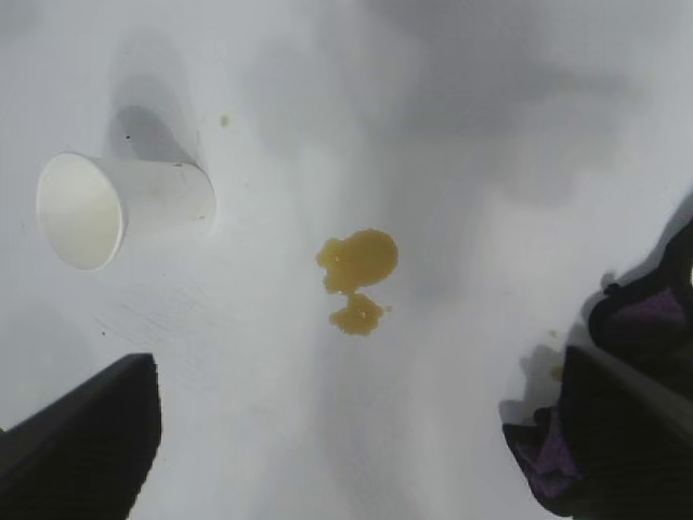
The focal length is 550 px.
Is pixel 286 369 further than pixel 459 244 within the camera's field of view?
Yes

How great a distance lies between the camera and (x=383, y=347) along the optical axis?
1.006 feet

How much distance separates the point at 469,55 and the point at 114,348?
0.332m

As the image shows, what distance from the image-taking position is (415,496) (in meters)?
0.307

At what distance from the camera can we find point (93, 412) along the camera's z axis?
0.094m

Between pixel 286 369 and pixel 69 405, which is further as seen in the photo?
pixel 286 369

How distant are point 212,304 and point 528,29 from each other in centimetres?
24.9

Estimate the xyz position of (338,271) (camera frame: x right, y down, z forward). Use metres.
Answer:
(-0.007, 0.014, 0.316)

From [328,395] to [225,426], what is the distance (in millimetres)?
90

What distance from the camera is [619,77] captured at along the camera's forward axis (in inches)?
9.29

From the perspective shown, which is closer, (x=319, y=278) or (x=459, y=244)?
(x=459, y=244)

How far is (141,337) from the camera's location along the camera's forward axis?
410 mm

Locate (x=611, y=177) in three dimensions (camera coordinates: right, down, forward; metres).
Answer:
(0.113, -0.030, 0.241)

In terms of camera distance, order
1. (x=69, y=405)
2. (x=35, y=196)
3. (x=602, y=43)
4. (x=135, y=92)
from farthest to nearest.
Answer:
(x=35, y=196) > (x=135, y=92) > (x=602, y=43) > (x=69, y=405)

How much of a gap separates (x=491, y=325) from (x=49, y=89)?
375 mm

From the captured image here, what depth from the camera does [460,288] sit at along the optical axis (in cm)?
28.0

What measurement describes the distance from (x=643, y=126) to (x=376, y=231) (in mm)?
134

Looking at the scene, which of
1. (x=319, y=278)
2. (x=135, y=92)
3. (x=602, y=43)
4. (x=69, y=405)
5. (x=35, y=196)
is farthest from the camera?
(x=35, y=196)

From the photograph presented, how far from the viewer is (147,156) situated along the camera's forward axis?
1.266ft

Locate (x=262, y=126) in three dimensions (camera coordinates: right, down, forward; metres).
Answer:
(-0.052, -0.073, 0.333)

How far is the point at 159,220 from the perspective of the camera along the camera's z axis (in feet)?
1.030

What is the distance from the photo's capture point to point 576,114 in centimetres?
24.5

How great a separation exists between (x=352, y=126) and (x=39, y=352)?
35.3cm
